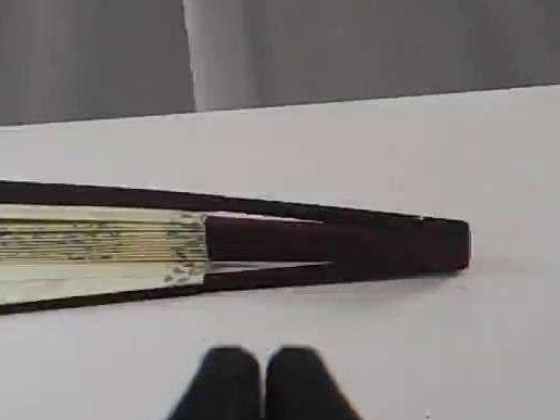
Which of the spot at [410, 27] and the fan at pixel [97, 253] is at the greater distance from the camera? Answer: The spot at [410, 27].
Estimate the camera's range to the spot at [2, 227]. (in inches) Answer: 20.7in.
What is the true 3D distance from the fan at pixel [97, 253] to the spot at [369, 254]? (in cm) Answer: 14.4cm.
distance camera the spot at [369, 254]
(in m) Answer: 0.487m.
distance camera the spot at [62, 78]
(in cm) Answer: 144.6cm.
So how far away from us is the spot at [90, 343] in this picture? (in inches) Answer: 18.3in.
